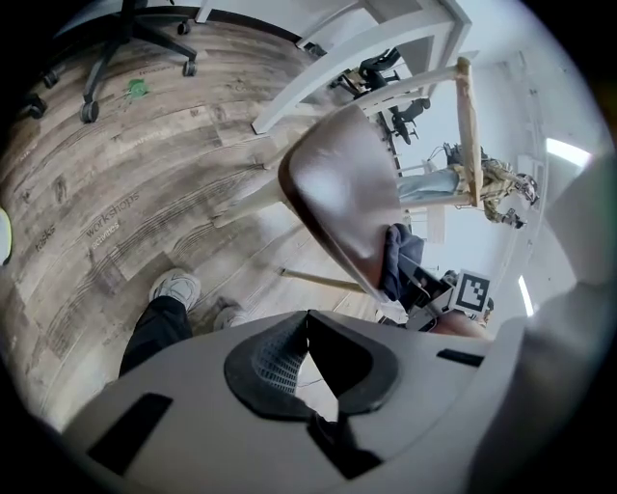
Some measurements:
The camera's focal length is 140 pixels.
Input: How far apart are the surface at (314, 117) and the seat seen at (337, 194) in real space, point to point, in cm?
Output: Around 99.1cm, point to point.
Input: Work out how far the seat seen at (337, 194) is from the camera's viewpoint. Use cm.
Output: I'd say 15.7cm.
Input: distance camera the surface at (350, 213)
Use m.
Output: Estimated at 0.174m.
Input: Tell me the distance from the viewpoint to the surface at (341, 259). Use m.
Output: 0.171m, roughly.
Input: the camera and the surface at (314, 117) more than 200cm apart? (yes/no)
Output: no
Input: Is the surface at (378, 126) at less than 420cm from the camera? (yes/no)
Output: yes
